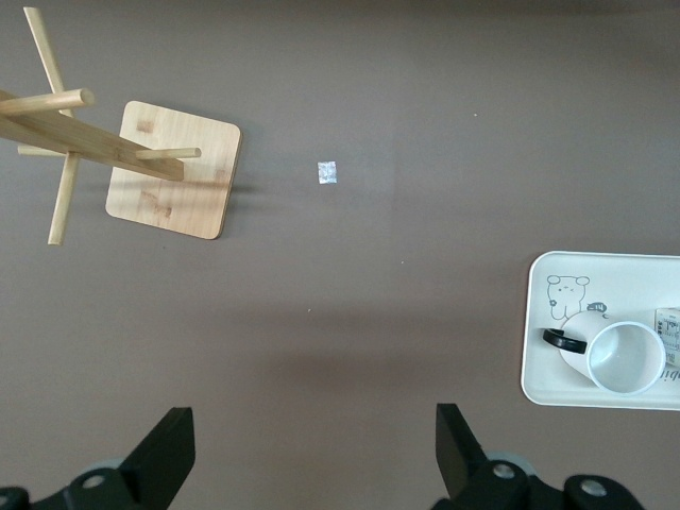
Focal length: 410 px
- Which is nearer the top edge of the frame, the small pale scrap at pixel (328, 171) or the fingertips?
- The small pale scrap at pixel (328, 171).
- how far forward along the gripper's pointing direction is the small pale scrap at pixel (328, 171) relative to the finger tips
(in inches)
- 16.5 in.
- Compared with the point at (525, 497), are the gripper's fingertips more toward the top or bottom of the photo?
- Top.
